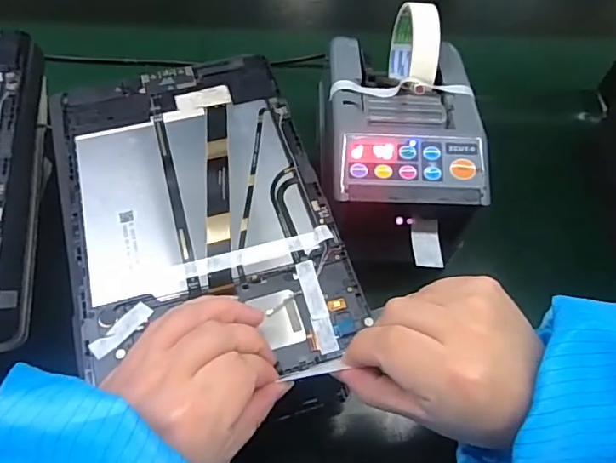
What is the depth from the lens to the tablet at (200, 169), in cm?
31.5
